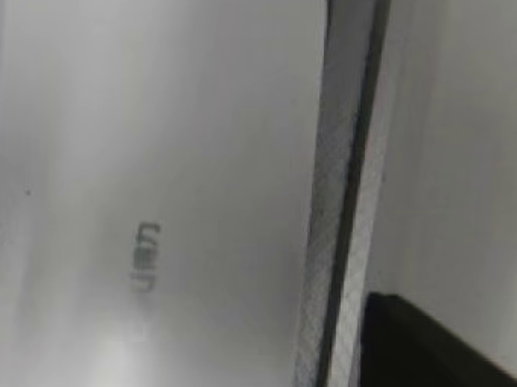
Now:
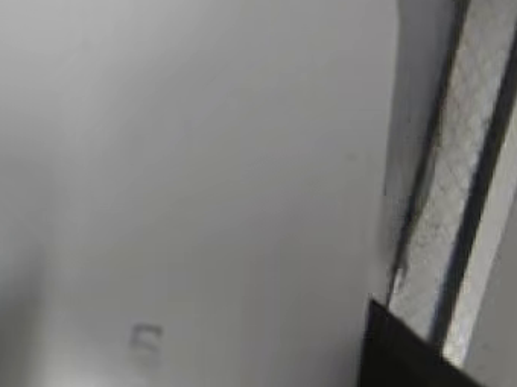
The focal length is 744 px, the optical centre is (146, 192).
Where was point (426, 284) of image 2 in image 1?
[317, 270]
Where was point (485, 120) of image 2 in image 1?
[353, 119]
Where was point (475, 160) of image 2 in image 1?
[347, 154]
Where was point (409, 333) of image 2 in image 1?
on the gripper
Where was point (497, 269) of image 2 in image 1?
[378, 261]
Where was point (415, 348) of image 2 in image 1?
on the gripper
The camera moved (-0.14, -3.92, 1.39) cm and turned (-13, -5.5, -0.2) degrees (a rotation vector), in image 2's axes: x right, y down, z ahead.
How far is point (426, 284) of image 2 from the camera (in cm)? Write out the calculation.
In image 1: (317, 270)
Lens distortion: small
With the camera's turn undone = (317, 270) rotated by (13, 5.5, 0.2) degrees = (395, 101)
Parallax in y = 101 − 284 = -183 px
Pixels from centre = 101 − 192 = -91 px
Depth = (focal length × move down − pixels from centre × move ahead) ÷ parallax = (744 × (-3.92) − (-91) × 1.39) ÷ (-183) = (-2916.48 − (-126.49)) ÷ (-183) = -2789.99 ÷ (-183) = 15.2 cm
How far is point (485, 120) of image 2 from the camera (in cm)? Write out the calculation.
In image 1: (353, 119)
Lens distortion: small
With the camera's turn undone = (353, 119) rotated by (13, 5.5, 0.2) degrees = (446, -63)
Parallax in y = -63 − 120 = -183 px
Pixels from centre = -63 − 192 = -255 px
Depth = (focal length × move down − pixels from centre × move ahead) ÷ parallax = (744 × (-3.92) − (-255) × 1.39) ÷ (-183) = (-2916.48 − (-354.45)) ÷ (-183) = -2562.03 ÷ (-183) = 14.0 cm
